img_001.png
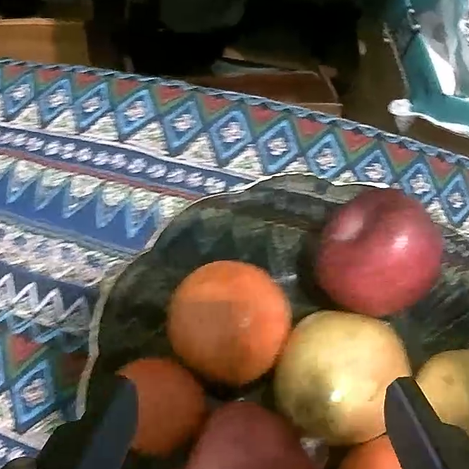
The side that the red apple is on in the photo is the right.
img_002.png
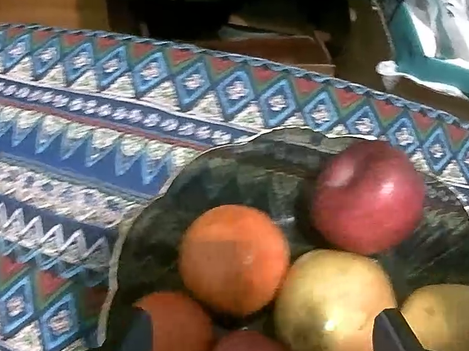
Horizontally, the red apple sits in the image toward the right.
